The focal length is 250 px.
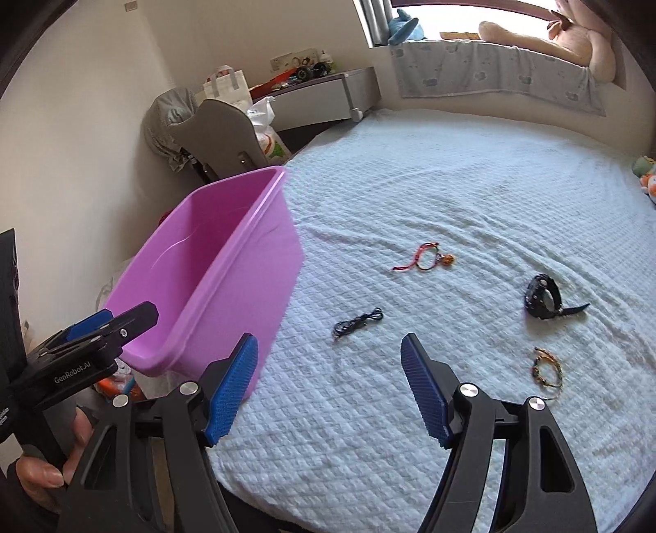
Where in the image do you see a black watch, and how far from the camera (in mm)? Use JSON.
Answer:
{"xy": [543, 297], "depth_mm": 264}

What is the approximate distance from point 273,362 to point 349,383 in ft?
0.41

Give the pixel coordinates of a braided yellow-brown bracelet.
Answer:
(547,367)

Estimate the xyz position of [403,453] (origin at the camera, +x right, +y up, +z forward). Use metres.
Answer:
(0.087, -0.204, 0.236)

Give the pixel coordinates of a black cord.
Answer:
(357, 322)

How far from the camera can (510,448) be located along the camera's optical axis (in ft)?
0.18

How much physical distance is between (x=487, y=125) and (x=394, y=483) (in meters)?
1.18

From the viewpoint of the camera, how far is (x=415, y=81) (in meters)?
0.93

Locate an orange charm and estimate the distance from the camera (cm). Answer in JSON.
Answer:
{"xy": [427, 258], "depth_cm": 41.6}

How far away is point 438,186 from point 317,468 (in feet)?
2.01

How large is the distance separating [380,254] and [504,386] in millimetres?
304

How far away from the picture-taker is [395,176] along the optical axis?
2.014 ft

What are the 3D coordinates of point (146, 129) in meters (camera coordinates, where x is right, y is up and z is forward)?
(-0.988, 0.815, 0.911)

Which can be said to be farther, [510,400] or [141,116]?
[141,116]

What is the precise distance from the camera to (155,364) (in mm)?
180

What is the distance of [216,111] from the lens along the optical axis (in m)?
0.67

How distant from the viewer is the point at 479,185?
0.51m

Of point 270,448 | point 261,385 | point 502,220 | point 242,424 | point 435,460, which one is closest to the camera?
point 435,460

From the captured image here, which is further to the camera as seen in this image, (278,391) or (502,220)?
(502,220)

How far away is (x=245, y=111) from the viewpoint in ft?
2.58

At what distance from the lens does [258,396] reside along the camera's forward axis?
333 mm
